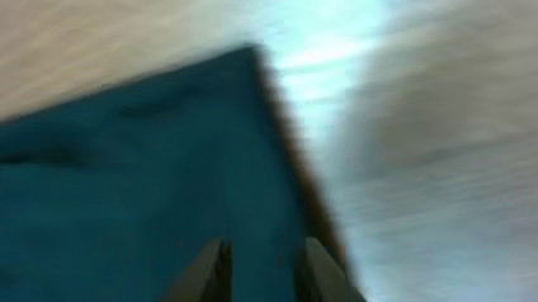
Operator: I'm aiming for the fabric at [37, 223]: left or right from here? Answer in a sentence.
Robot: The fabric lies to the gripper's left.
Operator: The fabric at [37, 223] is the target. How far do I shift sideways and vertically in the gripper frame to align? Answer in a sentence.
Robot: To center the fabric at [37, 223] on the tool axis, the gripper moves 15.2 cm to the left and 11.6 cm down.
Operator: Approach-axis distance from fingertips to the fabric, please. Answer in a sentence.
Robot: Along the gripper's pointing direction, the fabric lies ahead of the fingertips by 14.6 cm.
